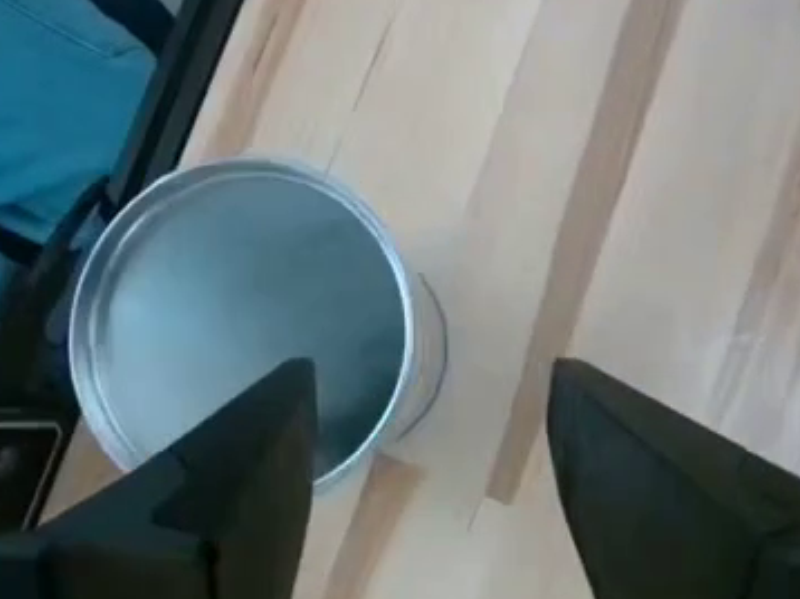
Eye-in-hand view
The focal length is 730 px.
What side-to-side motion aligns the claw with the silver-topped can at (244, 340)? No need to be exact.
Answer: Left by 3cm
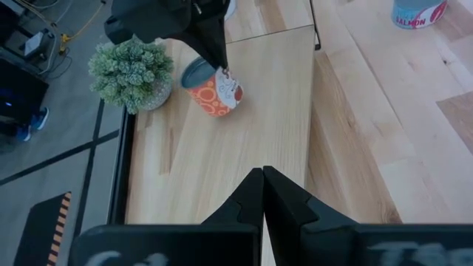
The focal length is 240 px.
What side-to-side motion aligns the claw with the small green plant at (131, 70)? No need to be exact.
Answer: Left by 19cm
